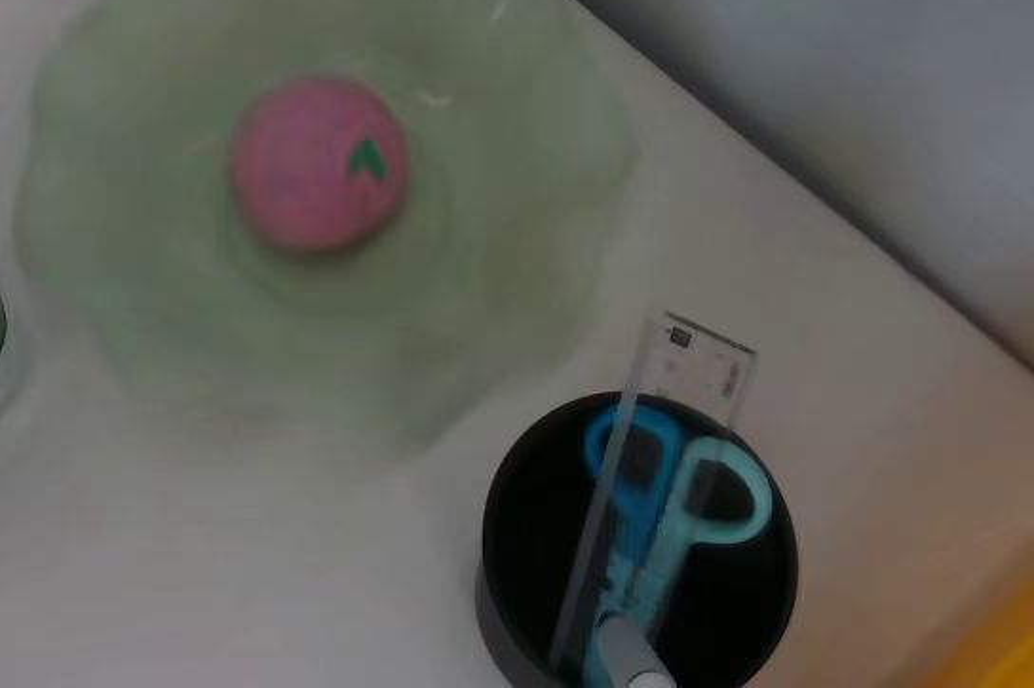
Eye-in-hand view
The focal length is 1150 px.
the pink peach span across = 6.5 cm
lens-to-ruler distance = 31.8 cm
distance the pink peach at (320, 160) to the ruler at (641, 477) = 16.2 cm
